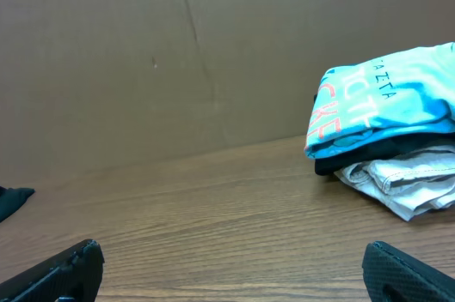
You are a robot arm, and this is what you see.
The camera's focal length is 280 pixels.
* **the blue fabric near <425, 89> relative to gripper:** 21.6 centimeters right, 0.7 centimeters up, 24.4 centimeters forward.
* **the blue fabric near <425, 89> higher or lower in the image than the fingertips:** Higher.
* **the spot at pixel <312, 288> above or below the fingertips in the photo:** Below.
